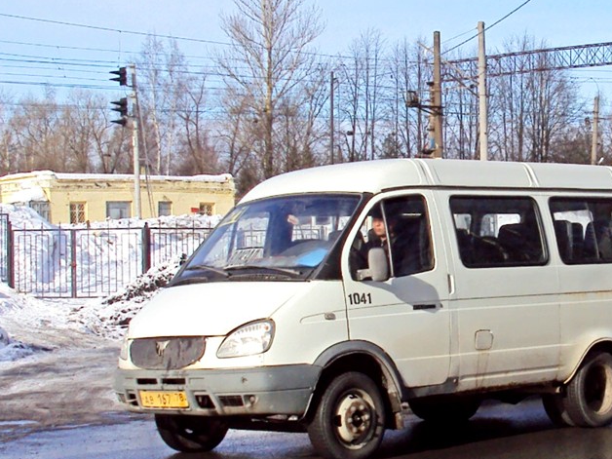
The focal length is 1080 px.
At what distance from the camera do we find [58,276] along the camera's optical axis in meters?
27.2

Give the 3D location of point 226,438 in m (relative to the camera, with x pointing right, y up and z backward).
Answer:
(-0.70, -1.83, -9.68)

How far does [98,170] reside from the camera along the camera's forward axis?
262 feet

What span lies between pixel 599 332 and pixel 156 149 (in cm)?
6081

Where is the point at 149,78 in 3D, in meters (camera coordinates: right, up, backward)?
(-9.78, 9.45, -67.72)

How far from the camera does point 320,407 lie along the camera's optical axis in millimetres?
7950

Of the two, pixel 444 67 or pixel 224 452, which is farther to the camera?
pixel 444 67

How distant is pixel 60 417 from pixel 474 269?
4.57m

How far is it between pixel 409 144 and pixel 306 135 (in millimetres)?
8969

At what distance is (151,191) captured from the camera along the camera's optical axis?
49494mm

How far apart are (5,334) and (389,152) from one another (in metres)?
40.6

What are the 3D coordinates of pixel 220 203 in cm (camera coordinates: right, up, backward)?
(-394, 122, -5028)

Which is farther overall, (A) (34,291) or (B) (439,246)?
(A) (34,291)

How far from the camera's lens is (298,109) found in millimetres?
51220

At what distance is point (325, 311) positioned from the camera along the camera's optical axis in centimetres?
798

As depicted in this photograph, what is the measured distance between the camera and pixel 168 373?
26.2ft

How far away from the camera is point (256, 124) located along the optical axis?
49.8 m

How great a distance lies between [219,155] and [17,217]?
124 ft

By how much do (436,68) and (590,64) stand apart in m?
18.8

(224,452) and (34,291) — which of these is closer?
(224,452)

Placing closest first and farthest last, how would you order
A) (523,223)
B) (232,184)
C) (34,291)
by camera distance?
(523,223) → (34,291) → (232,184)

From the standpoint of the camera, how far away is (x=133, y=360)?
27.2ft

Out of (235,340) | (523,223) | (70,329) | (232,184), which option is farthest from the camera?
(232,184)
